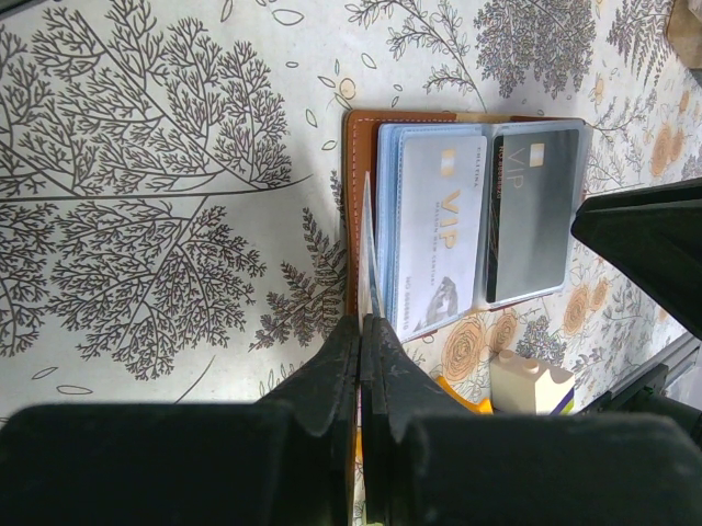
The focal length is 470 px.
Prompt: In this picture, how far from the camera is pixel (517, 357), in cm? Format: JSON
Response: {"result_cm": 28.0}

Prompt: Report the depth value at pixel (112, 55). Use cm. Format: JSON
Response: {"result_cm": 12.2}

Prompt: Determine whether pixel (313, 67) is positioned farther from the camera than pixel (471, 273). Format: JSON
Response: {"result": false}

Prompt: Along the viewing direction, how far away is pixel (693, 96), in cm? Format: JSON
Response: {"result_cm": 42.5}

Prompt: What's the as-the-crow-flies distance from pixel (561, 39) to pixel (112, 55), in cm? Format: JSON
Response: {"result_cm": 23.2}

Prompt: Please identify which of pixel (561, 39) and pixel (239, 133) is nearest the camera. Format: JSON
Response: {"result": "pixel (239, 133)"}

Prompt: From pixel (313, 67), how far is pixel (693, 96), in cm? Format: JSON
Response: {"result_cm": 43.5}

